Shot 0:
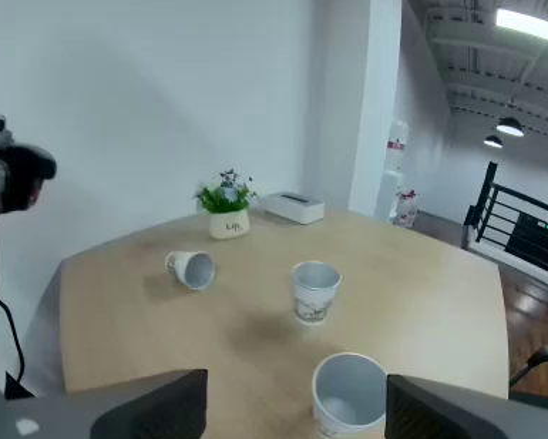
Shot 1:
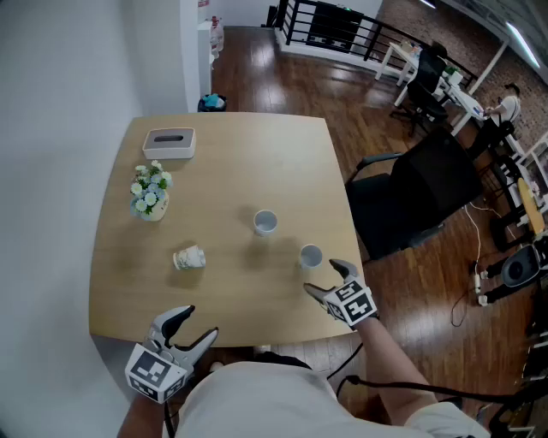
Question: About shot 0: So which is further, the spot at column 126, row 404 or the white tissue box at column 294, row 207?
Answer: white tissue box at column 294, row 207

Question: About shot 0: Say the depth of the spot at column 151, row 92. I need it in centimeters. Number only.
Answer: 64.5

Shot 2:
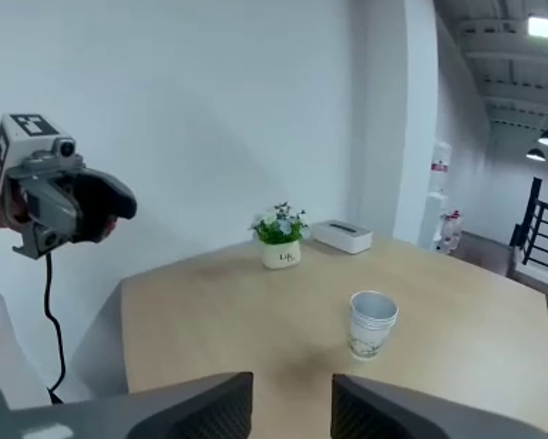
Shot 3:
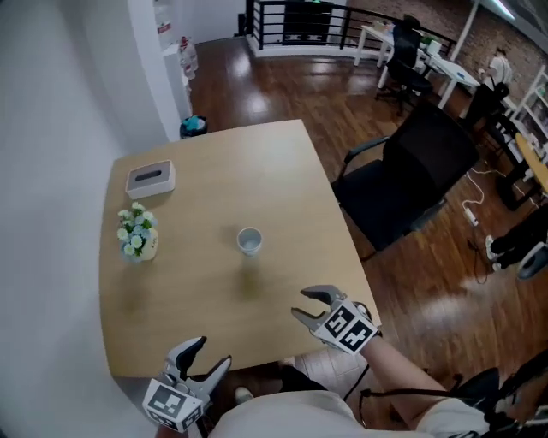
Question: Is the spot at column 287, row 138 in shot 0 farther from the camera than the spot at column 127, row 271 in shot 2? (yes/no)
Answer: Yes

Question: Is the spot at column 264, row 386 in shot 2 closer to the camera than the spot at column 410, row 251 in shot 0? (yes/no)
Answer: Yes

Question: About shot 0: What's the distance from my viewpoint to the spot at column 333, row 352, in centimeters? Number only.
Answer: 26.5

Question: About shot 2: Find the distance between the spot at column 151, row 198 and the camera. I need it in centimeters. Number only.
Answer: 69.4

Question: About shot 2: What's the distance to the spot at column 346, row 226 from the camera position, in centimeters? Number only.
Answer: 83.0

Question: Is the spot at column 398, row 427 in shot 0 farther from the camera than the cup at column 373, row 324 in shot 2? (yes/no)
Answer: No

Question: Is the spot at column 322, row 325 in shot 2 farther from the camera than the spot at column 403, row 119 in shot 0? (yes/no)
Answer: No

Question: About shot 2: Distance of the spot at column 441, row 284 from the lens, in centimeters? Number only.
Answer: 49.8

